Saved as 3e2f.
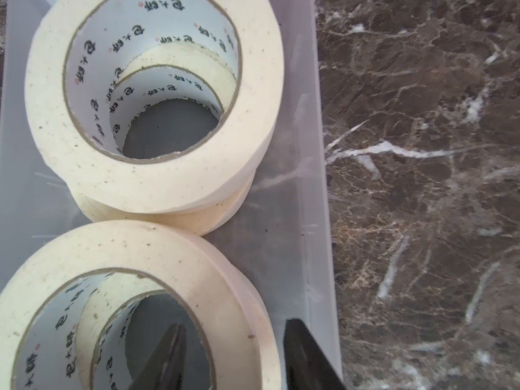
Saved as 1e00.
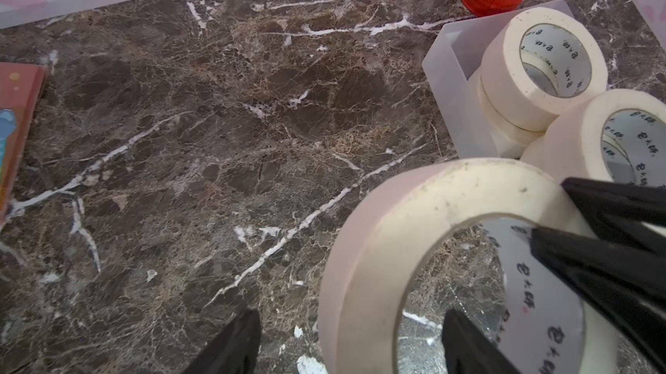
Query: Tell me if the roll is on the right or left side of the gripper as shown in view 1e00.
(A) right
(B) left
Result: (A) right
